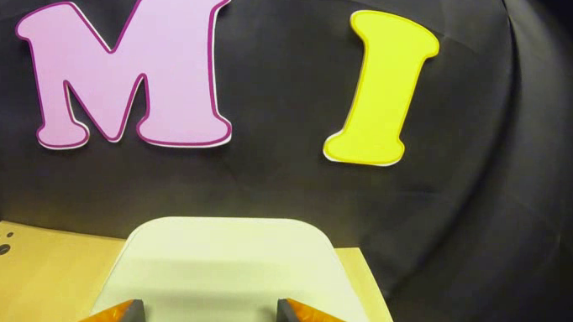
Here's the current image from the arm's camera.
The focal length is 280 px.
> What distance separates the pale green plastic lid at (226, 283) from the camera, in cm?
18.0 centimeters
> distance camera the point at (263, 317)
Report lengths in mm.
153 millimeters
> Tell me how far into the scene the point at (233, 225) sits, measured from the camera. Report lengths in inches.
10.3 inches
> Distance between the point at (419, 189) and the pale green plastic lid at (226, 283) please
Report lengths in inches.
19.5 inches
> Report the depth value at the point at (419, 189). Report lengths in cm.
53.8 centimeters
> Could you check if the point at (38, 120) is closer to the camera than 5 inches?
No
